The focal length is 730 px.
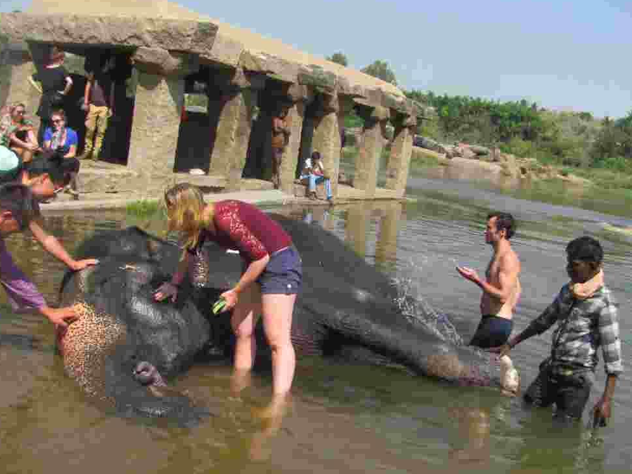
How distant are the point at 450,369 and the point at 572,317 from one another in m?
1.04

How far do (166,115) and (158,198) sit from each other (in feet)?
4.22

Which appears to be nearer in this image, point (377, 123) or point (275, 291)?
point (275, 291)

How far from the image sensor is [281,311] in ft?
14.8

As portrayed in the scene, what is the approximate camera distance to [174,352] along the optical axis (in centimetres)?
466

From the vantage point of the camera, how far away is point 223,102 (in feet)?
43.5

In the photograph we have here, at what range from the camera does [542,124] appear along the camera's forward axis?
63.7 meters

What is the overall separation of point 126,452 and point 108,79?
11641mm

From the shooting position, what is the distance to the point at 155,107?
11071mm

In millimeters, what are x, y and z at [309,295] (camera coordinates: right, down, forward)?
(-51, 456, 5712)

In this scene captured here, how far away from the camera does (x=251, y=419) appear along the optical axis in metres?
4.21

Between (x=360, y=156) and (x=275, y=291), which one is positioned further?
(x=360, y=156)

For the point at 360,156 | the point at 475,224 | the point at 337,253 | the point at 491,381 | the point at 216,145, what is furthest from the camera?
the point at 360,156

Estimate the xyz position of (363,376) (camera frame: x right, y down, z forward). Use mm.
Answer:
(351, 1031, 5387)

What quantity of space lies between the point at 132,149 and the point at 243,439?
8.19 m

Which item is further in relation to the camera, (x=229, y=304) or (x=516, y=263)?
(x=516, y=263)

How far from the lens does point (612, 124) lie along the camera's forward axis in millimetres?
74246

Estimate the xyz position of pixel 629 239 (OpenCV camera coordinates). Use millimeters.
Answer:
(7551, 71, 17562)

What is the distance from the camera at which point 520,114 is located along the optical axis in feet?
209

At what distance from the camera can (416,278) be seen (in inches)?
355

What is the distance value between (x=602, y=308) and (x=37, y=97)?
10.9 m

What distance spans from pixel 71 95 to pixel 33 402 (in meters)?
11.2

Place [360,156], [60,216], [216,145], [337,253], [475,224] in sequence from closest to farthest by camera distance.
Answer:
[337,253] → [60,216] → [216,145] → [475,224] → [360,156]
